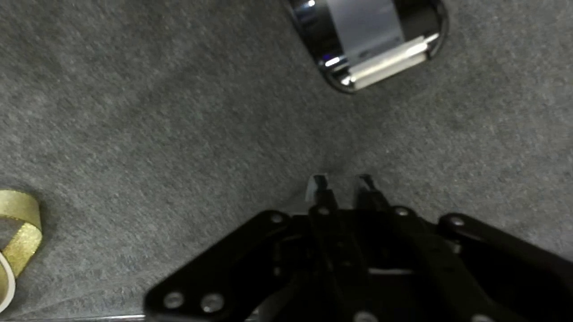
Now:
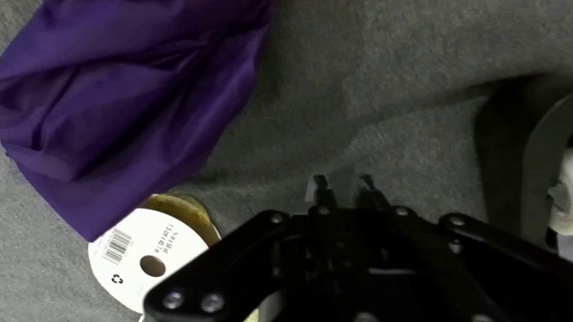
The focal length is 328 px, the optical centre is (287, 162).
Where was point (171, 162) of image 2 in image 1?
moved
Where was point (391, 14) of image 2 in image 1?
out of view
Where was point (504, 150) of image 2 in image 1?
out of view
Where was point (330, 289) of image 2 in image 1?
on the gripper
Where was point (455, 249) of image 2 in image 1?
on the gripper
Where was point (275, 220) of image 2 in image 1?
on the gripper
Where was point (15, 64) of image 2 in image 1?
out of view
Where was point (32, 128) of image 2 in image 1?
out of view
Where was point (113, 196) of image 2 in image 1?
out of view
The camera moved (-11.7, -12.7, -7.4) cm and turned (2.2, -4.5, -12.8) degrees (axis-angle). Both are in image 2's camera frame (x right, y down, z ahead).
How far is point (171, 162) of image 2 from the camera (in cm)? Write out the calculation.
Match in image 1: it moved, so can't triangulate
Estimated depth ≈ 15.5 cm
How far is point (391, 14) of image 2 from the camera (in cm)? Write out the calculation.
Match in image 1: out of view, so can't triangulate
Estimated depth ≈ 18.6 cm
